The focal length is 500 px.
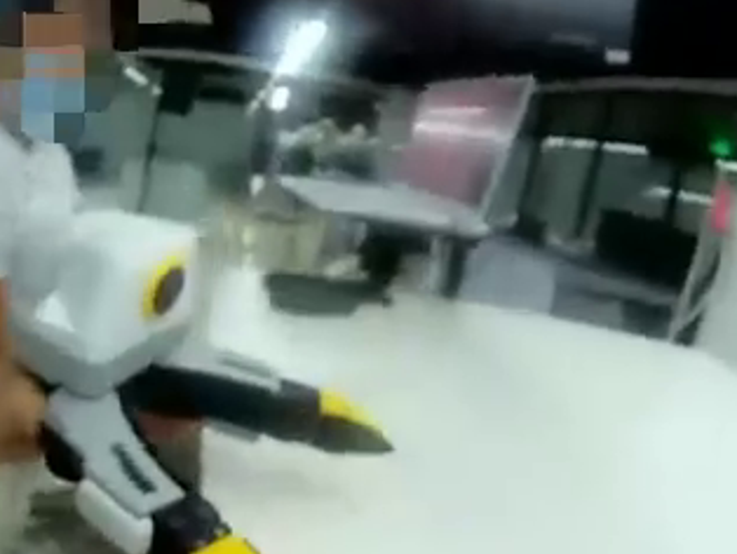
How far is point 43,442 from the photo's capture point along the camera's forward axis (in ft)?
0.512

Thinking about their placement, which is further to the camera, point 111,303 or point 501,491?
point 501,491

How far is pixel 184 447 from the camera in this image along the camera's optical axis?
0.881 ft

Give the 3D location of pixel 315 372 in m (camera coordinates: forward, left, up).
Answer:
(0.416, 0.045, -0.081)

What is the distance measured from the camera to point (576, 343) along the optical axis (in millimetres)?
758

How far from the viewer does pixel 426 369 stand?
1.588 feet

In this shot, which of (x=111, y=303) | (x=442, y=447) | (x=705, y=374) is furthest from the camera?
(x=705, y=374)

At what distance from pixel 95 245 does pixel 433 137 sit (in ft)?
2.657

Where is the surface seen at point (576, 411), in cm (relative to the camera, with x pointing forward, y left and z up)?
(47.0, -21.7, -13.2)

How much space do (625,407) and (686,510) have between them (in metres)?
0.205

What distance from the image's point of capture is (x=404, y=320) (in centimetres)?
63.0

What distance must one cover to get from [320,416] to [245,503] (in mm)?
62

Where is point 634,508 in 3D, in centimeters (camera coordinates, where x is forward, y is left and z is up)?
(31.0, -20.8, -16.5)

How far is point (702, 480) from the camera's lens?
378mm

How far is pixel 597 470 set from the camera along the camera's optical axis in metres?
0.356

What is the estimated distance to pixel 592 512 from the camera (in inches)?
11.63

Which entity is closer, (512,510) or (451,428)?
(512,510)

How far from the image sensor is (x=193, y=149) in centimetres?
368.1

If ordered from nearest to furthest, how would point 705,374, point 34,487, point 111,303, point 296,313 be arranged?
1. point 111,303
2. point 34,487
3. point 296,313
4. point 705,374

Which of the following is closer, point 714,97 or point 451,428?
point 451,428

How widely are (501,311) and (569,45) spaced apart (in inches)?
18.07

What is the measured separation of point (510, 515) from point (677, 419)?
1.323 ft

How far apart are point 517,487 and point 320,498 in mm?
143
